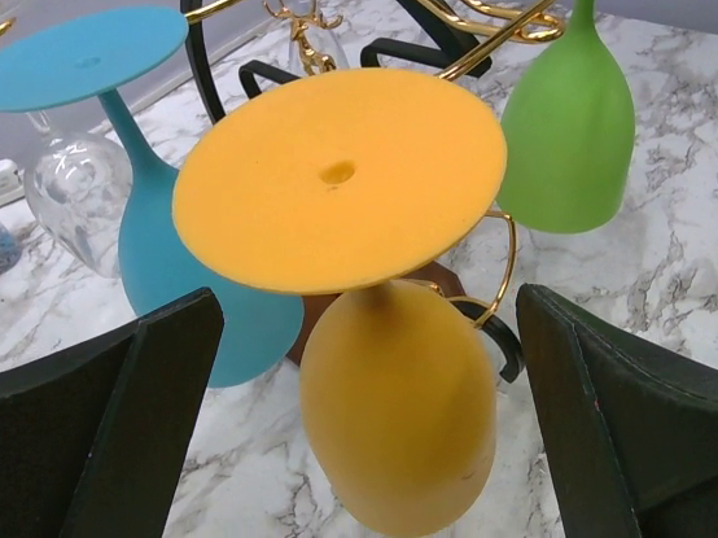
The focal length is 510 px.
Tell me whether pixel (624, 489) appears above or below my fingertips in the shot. Pixel (624, 489) appears below the fingertips in the shot.
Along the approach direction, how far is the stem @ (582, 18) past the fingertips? Only counting the approach direction, the stem @ (582, 18) is forward of the fingertip plane by 16.0 cm.
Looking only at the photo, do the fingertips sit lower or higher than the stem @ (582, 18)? The fingertips are lower in the photo.
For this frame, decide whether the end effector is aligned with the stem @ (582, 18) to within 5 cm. no
